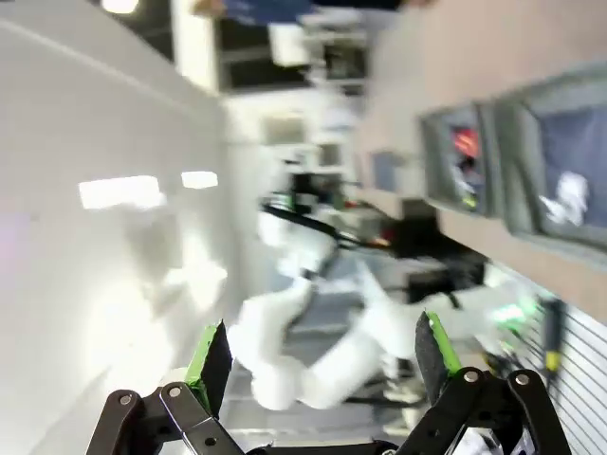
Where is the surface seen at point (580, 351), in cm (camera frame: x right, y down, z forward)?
(57.5, 23.6, 52.6)

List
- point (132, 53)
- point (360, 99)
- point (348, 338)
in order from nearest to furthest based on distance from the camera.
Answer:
point (348, 338)
point (132, 53)
point (360, 99)

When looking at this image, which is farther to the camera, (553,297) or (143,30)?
(143,30)

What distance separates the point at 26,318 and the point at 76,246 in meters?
0.654

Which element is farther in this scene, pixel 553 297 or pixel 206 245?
pixel 206 245

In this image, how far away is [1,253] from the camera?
121.7 cm

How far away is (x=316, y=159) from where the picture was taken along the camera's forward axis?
6.327 meters

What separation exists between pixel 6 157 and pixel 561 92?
2.105m

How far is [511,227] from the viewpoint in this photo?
480 mm

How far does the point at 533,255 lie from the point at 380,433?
335.9 centimetres

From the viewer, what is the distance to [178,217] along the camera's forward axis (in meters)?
3.706

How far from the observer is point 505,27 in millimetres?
455

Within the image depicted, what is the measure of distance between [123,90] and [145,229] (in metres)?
1.291

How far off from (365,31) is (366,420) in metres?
5.073

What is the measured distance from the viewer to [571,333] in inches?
22.26

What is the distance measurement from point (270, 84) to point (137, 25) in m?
2.766

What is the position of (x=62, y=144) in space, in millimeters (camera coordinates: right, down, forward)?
(-1536, -592, 1796)

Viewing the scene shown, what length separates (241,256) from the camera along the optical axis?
6570mm

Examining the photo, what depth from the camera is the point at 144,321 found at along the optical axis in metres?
2.590

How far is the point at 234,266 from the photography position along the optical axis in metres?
5.973

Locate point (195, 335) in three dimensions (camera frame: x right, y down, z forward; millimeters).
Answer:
(-1179, 1079, 3628)

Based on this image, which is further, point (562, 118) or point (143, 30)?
point (143, 30)

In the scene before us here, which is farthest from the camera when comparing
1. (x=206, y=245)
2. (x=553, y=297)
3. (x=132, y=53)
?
(x=206, y=245)
